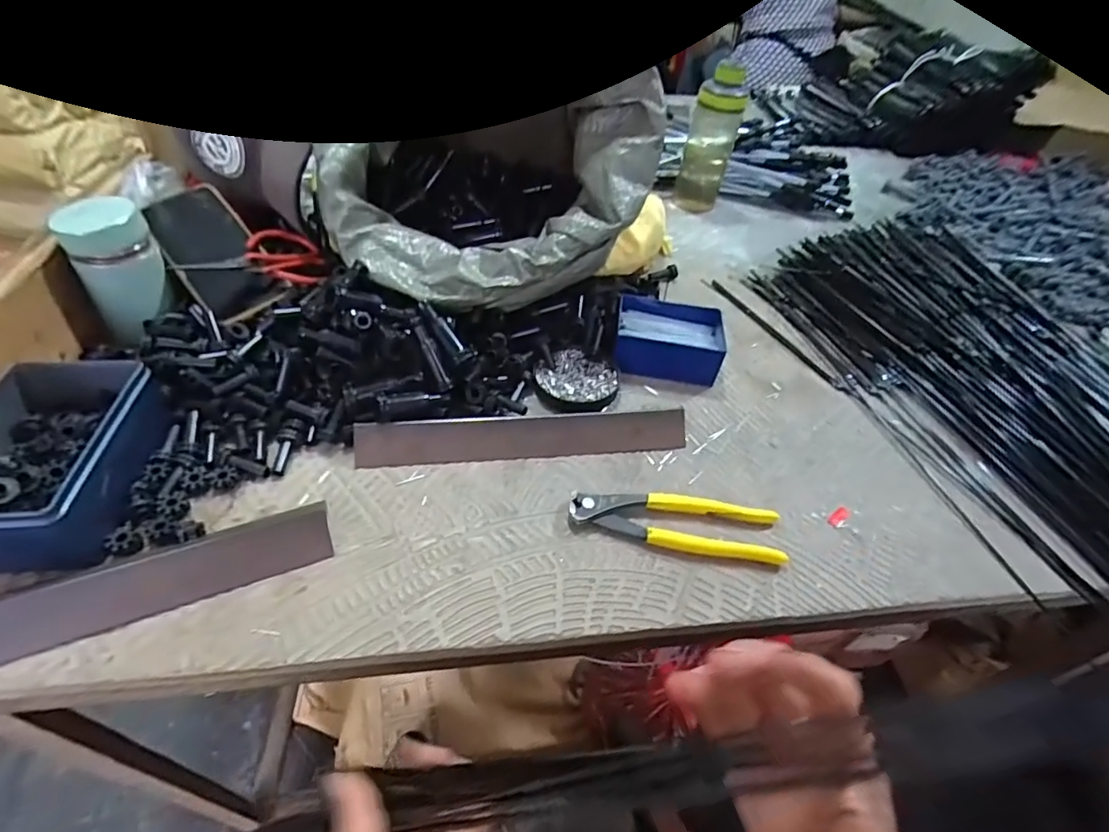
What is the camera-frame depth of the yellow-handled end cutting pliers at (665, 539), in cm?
41.0
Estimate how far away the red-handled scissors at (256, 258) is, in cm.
50.2
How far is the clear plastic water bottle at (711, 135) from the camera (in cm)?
79.6
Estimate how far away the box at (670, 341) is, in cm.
55.9
